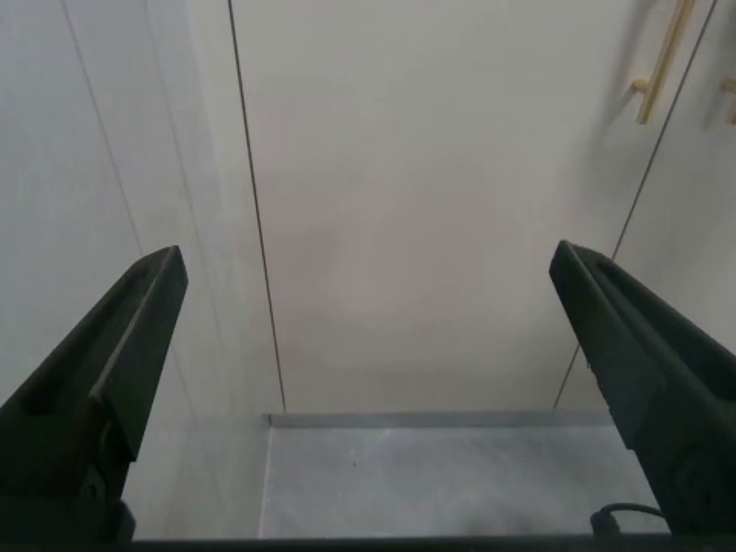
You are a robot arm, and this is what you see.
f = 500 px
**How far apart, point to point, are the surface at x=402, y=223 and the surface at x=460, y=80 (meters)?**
approximately 0.146 m

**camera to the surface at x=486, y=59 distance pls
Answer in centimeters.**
approximately 42.2 cm

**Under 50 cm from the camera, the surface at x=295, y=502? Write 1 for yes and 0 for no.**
0

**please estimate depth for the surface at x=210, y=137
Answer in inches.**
approximately 16.9 in

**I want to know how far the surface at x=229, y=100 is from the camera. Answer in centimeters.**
approximately 41.4 cm

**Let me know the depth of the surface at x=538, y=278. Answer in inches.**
approximately 22.8 in

